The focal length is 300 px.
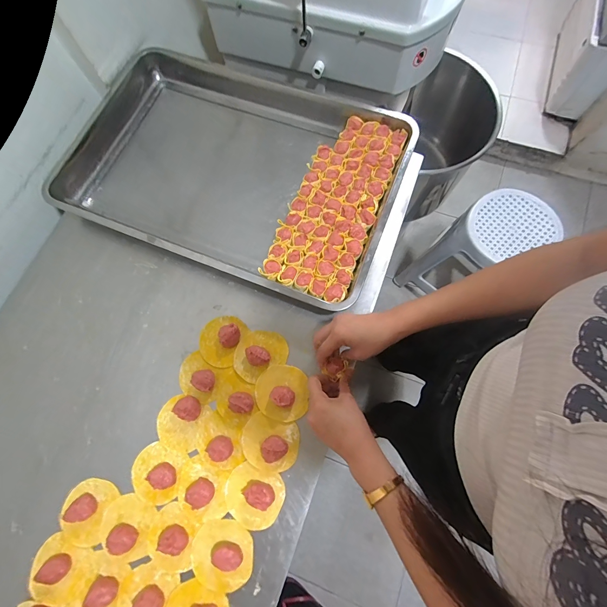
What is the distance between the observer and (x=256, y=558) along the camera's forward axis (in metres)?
0.41

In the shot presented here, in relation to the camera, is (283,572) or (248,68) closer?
(283,572)

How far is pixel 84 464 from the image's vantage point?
44.8cm

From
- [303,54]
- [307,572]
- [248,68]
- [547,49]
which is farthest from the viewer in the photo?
[547,49]

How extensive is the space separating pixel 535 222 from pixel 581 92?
2.729 ft

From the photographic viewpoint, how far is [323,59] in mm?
675

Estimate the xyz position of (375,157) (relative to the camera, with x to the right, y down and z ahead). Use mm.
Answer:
(129, -264, 542)

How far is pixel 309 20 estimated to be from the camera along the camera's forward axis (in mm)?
609

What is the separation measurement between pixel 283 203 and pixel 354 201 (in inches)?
5.29

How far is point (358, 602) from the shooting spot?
3.377 feet

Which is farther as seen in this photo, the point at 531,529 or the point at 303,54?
the point at 303,54

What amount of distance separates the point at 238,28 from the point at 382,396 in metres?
1.19

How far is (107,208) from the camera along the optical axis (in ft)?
1.87

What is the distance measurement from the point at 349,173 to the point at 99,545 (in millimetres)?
686

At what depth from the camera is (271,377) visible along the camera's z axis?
1.550 ft

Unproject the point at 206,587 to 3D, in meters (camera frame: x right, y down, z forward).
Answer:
(-0.128, 0.377, 0.399)

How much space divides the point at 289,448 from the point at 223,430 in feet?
0.34

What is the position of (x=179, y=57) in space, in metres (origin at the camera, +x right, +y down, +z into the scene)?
(-0.257, -0.509, 0.623)

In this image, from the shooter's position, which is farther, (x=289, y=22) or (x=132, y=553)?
(x=289, y=22)

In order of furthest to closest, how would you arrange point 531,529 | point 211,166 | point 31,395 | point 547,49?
point 547,49 → point 211,166 → point 31,395 → point 531,529

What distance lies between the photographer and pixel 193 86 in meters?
0.64

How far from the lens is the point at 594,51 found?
3.632 feet

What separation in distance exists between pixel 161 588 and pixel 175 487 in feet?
0.39
